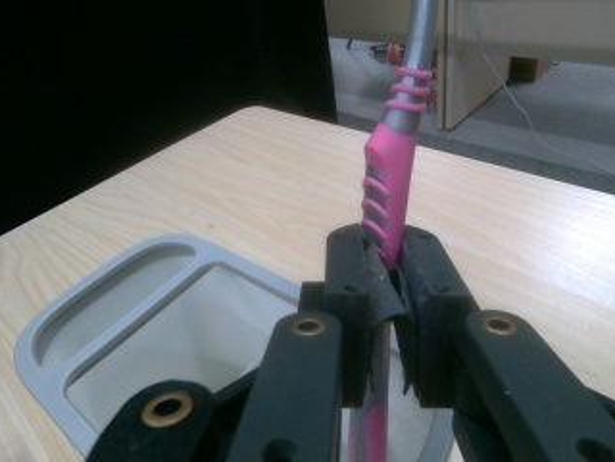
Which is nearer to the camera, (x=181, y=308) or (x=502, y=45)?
(x=181, y=308)

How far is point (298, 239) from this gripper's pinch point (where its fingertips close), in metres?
0.240

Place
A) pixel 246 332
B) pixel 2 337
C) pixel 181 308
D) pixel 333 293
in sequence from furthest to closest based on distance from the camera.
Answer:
pixel 2 337 → pixel 246 332 → pixel 181 308 → pixel 333 293

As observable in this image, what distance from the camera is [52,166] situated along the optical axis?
0.624 meters

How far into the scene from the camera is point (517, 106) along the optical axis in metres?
1.816

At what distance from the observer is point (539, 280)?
27.4 centimetres

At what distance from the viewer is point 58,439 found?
0.827ft

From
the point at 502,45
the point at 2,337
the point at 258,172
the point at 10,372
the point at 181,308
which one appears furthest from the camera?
the point at 502,45

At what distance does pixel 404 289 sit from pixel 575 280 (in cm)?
24.3

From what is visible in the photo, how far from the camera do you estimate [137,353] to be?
16.3 cm

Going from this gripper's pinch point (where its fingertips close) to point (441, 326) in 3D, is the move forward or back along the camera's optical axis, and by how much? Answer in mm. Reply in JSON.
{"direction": "back", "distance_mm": 37}

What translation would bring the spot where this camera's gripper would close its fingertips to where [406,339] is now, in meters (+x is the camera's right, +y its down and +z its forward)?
(0.002, 0.015, -0.030)

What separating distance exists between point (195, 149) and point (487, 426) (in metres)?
0.492

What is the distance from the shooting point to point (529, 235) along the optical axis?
30.6 centimetres

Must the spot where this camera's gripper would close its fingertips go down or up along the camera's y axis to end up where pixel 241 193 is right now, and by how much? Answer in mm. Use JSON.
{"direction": "up", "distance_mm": 44}

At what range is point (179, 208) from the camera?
0.417 metres

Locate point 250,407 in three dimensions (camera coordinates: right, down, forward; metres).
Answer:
(-0.007, 0.023, 0.054)

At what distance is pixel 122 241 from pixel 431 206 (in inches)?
10.96

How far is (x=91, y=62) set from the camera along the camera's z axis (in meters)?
0.624

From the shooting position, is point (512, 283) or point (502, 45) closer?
point (512, 283)

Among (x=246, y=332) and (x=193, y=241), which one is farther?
(x=246, y=332)

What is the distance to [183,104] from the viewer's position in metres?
0.780

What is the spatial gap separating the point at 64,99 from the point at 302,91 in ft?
2.097

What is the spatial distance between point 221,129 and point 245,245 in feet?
0.777

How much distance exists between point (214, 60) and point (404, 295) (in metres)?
0.835

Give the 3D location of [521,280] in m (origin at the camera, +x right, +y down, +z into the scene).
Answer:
(0.148, 0.034, 0.277)

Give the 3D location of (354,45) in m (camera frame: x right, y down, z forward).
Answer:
(0.317, -1.236, 2.759)
